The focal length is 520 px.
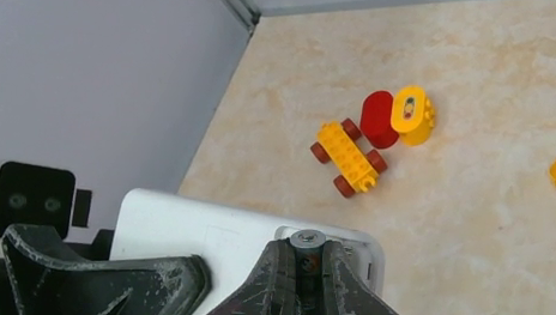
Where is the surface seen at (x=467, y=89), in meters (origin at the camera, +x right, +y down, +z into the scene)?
(0.222, -0.080, 0.592)

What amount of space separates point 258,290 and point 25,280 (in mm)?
167

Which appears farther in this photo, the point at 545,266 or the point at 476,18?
the point at 476,18

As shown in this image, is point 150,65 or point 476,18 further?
point 150,65

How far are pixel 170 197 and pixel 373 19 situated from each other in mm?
593

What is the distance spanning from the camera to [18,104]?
64.5 centimetres

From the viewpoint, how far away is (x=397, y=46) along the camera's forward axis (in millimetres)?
687

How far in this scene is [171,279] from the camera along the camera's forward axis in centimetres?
18.2

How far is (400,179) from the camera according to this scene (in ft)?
1.90

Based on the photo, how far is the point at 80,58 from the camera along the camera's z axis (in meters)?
0.70

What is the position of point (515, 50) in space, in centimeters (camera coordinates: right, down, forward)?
(27.6, -12.4, 58.4)

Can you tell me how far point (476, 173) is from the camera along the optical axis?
0.53 meters

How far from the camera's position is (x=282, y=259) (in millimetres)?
124

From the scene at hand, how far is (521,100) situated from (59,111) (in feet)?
1.83

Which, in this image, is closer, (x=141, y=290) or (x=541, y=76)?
(x=141, y=290)

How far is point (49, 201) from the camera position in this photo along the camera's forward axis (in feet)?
0.95

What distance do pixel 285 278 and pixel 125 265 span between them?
10.5 centimetres

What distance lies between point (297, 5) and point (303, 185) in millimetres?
339

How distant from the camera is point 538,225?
47.1 cm

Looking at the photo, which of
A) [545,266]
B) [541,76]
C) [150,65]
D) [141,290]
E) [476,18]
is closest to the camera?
[141,290]

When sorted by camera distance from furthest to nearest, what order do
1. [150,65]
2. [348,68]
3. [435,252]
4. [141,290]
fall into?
[150,65] → [348,68] → [435,252] → [141,290]

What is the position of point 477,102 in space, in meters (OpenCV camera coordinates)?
(0.228, -0.063, 0.576)

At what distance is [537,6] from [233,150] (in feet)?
1.43
